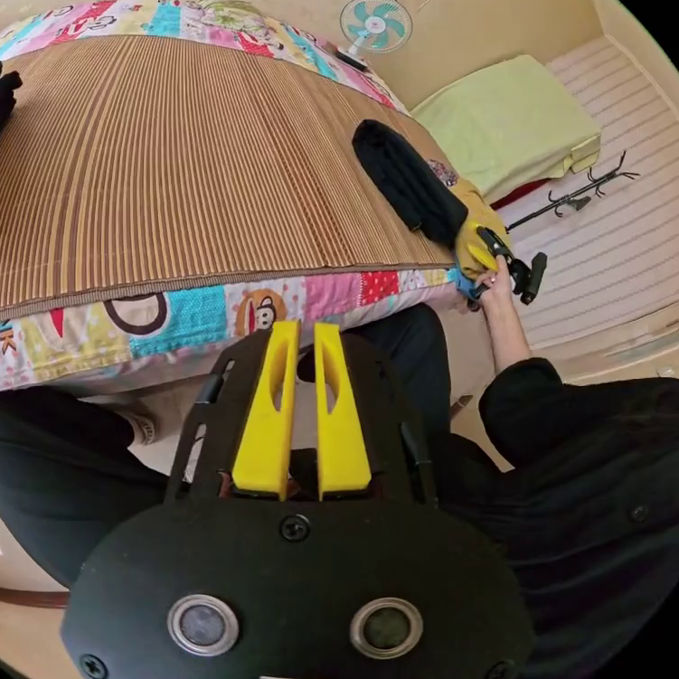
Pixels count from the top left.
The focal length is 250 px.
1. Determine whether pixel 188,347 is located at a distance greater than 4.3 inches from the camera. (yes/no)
Yes
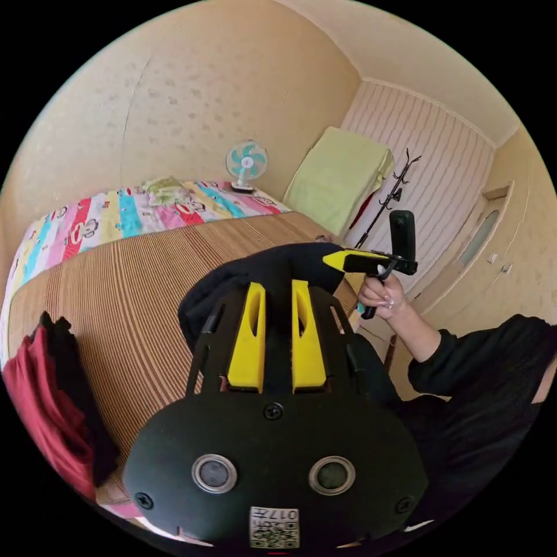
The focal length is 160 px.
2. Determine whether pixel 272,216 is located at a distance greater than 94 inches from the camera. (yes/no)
No
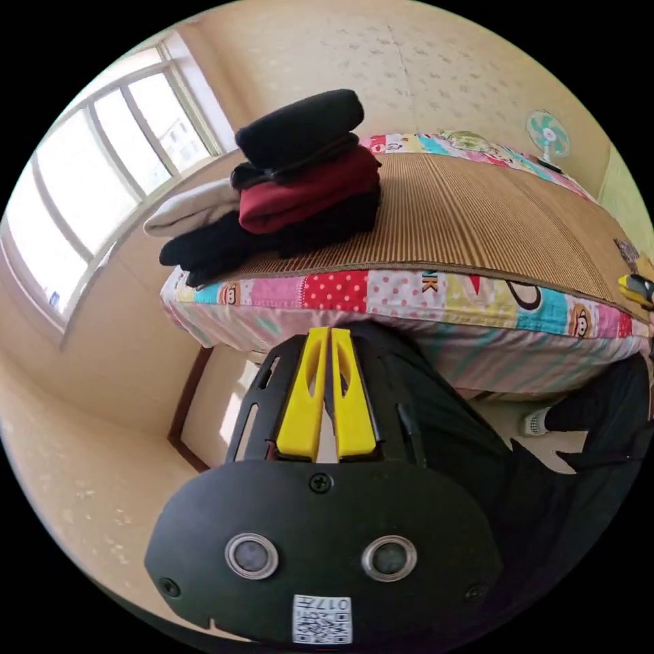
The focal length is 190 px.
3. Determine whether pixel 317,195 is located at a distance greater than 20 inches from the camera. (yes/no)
No
